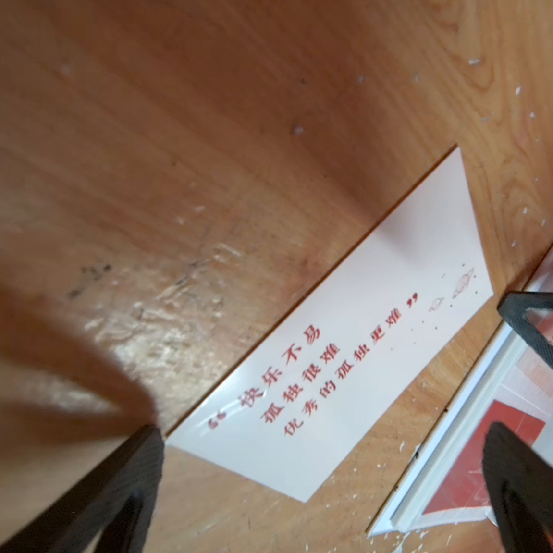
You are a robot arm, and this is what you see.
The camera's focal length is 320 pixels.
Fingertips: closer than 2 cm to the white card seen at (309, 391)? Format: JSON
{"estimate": false}

